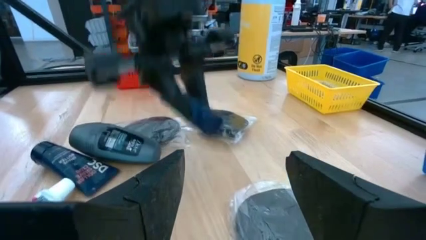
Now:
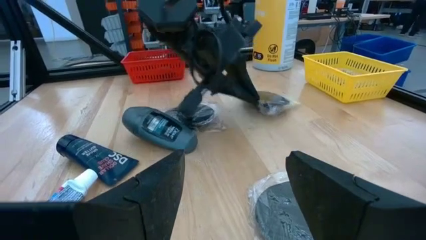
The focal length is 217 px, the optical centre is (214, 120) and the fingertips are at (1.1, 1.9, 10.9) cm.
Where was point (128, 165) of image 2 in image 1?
[108, 174]
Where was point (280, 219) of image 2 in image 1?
[259, 228]
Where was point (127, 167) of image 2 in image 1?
[106, 175]
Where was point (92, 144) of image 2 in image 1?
[70, 152]
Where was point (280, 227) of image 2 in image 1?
[259, 236]
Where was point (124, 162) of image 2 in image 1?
[104, 170]
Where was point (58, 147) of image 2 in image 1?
[33, 155]
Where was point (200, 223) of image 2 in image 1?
[180, 232]
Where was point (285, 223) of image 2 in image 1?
[264, 232]
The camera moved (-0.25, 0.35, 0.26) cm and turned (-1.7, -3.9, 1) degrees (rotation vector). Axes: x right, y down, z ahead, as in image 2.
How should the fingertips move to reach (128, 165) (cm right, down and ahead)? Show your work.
Same point in image 1: (108, 174)
Lens distortion: small
Without the rotation = (108, 174) rotated by (1.7, 3.9, -1) degrees = (127, 167)
Parallax in y = 167 − 165 = 2 px, too small to triangulate
Estimated depth ≈ 25.9 cm
Right of the camera = (x − centre x) × depth ÷ focal length = (128 − 214) × 25.9 ÷ 217 = -10.3 cm
Down from the camera = (y − centre y) × depth ÷ focal length = (165 − 120) × 25.9 ÷ 217 = 5.4 cm
From the fingertips = (right, down, depth) − fingertips = (-10.3, 5.4, 25.9) − (1.1, 1.9, 10.9) = (-11.4, 3.5, 15.0) cm
Would closing now pinch that exact spot? no
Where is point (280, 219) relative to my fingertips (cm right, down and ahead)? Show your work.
Same point in image 1: (259, 228)
Lens distortion: small
Without the rotation = (259, 228) rotated by (1.7, 3.9, -1) degrees = (276, 221)
Parallax in x = 276 − 280 = -4 px, too small to triangulate
Estimated depth ≈ 18.9 cm
Right of the camera = (x − centre x) × depth ÷ focal length = (280 − 214) × 18.9 ÷ 217 = 5.7 cm
Down from the camera = (y − centre y) × depth ÷ focal length = (219 − 120) × 18.9 ÷ 217 = 8.6 cm
From the fingertips = (right, down, depth) − fingertips = (5.7, 8.6, 18.9) − (1.1, 1.9, 10.9) = (4.6, 6.7, 8.0) cm
Would closing now pinch that exact spot? no
